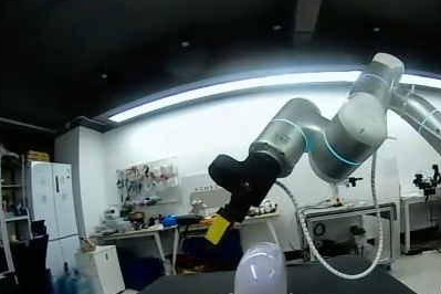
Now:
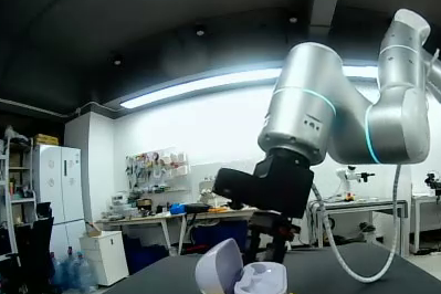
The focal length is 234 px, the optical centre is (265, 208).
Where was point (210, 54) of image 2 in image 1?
[196, 65]
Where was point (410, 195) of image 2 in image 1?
[399, 196]
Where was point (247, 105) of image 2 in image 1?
[233, 115]
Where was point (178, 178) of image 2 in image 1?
[169, 190]
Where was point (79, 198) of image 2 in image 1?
[72, 213]
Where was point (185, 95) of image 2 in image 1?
[172, 107]
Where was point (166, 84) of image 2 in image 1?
[153, 96]
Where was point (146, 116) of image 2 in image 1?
[135, 129]
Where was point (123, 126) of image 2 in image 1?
[112, 140]
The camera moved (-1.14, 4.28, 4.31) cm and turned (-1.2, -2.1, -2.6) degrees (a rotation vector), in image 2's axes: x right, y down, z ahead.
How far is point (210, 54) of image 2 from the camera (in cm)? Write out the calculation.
In image 1: (196, 65)
Lens distortion: too large to triangulate
Estimated depth ≈ 263.8 cm
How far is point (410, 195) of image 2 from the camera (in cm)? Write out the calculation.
In image 1: (399, 196)
Lens distortion: too large to triangulate
Estimated depth ≈ 242.9 cm
